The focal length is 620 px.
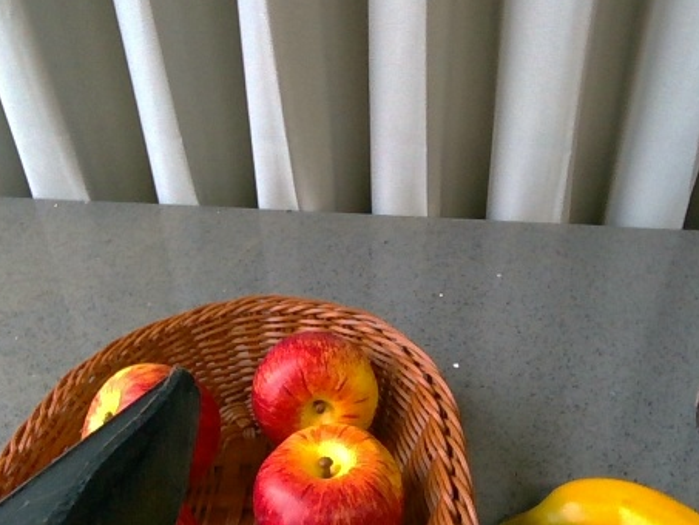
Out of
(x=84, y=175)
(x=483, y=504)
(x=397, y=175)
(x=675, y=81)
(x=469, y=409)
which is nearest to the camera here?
(x=483, y=504)

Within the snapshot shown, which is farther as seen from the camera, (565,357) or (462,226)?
(462,226)

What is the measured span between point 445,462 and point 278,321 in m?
0.168

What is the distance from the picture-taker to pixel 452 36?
59.4 centimetres

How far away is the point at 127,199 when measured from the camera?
2.588ft

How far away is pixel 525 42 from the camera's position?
57.1 cm

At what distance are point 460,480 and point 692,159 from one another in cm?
47.8

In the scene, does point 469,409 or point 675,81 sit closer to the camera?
point 469,409

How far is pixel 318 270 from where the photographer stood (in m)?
0.603

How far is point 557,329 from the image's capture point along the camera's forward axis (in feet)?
1.670

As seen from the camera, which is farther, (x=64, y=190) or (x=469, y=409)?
(x=64, y=190)

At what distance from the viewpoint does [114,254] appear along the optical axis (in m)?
0.645

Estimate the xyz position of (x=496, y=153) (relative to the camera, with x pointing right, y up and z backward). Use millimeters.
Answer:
(159, 118, -658)

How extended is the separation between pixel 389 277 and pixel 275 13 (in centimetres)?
26.9

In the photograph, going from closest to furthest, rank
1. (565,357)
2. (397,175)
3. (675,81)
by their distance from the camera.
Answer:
(565,357), (675,81), (397,175)

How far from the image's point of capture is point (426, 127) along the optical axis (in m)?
0.624

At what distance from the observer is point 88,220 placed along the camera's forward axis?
71.4 centimetres

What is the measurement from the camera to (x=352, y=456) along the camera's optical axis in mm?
292

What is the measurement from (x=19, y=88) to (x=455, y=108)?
46.5 cm

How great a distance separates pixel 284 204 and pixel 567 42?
0.343m

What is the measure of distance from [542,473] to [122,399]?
0.256 m

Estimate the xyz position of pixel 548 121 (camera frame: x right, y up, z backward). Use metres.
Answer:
(0.198, 0.140, -0.599)

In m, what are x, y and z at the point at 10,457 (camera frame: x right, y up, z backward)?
(-0.174, -0.100, -0.325)
